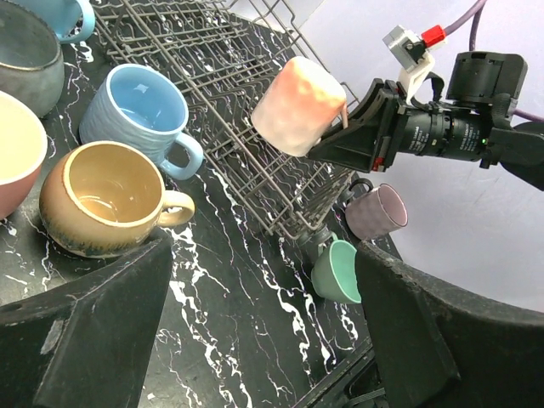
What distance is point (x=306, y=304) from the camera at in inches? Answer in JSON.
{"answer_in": 19.2}

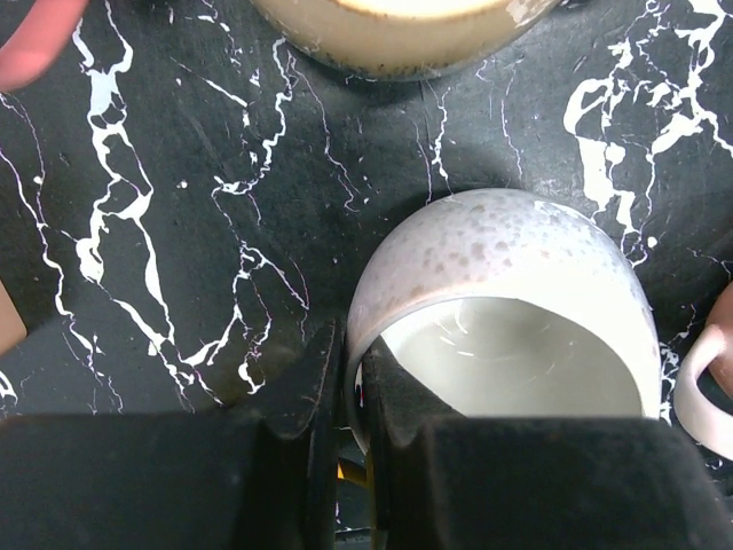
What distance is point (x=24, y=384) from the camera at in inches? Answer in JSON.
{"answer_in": 8.8}

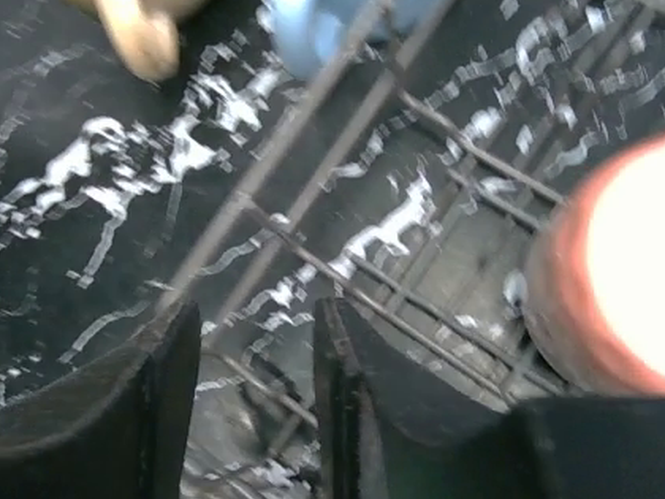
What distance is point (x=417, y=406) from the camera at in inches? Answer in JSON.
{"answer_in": 3.3}

